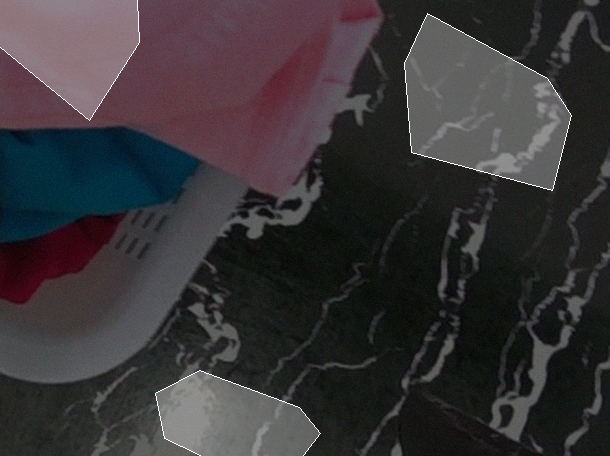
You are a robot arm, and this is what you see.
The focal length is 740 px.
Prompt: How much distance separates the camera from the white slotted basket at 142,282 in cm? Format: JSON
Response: {"result_cm": 21.7}

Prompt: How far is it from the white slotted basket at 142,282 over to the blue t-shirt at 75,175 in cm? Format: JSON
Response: {"result_cm": 3.8}

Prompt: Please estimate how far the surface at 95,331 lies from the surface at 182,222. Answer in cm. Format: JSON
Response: {"result_cm": 4.2}

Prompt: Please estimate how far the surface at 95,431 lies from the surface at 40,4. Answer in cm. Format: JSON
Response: {"result_cm": 21.3}

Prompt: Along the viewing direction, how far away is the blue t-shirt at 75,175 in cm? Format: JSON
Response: {"result_cm": 20.2}

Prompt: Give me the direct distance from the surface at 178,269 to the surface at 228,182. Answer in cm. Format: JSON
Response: {"result_cm": 3.0}

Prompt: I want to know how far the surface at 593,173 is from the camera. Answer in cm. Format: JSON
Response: {"result_cm": 39.2}

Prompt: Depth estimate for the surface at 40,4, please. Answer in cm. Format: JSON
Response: {"result_cm": 15.2}

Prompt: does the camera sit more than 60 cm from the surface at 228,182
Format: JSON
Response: {"result": false}

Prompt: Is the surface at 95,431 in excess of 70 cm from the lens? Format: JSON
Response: {"result": false}

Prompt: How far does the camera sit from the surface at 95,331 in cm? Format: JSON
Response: {"result_cm": 21.3}

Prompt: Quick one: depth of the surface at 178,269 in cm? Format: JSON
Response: {"result_cm": 22.1}

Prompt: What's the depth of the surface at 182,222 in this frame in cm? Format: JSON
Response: {"result_cm": 22.1}

